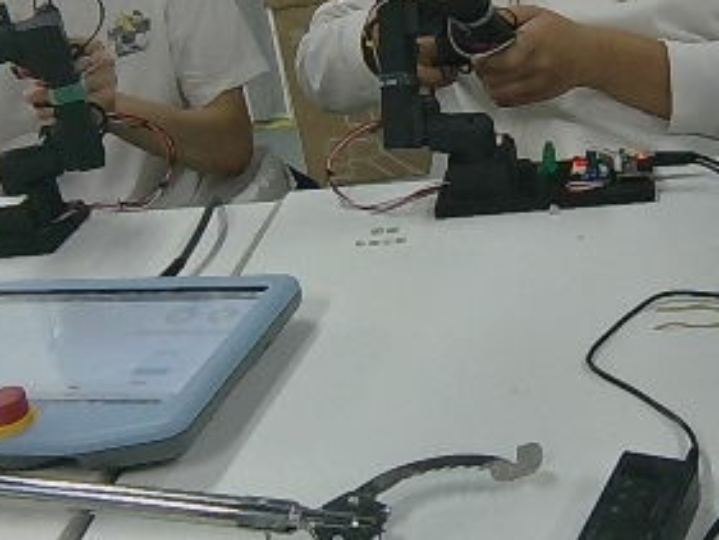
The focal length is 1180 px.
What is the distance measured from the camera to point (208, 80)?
58.65 inches

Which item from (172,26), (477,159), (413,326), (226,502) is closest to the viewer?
(226,502)

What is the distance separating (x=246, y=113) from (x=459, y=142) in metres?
0.504

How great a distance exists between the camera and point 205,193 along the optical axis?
1.471 meters

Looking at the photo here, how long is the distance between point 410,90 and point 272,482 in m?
0.430

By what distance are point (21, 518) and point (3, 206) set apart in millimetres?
450

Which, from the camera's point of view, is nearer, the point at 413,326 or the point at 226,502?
the point at 226,502

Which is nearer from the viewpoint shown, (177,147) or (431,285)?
(431,285)

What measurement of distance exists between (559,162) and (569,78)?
5.82 inches

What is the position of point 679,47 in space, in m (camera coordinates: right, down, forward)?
(0.335, -0.234, 1.209)

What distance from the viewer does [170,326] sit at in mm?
901

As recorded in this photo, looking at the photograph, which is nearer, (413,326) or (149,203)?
(413,326)

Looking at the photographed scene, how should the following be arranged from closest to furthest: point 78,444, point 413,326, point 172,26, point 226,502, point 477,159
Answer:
point 226,502
point 78,444
point 413,326
point 477,159
point 172,26

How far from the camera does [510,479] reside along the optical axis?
710mm

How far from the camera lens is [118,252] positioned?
109.8 cm

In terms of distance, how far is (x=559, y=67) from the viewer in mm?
1161

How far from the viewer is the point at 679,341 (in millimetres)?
805

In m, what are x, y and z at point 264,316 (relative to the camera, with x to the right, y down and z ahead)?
(-0.068, 0.033, 0.882)

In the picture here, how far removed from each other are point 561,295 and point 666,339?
0.105m

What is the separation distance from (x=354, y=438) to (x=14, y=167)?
20.43 inches

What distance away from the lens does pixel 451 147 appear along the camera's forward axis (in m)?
1.048

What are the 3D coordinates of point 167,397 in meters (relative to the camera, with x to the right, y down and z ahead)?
(-0.125, 0.084, 0.809)

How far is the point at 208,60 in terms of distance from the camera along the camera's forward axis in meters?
1.486
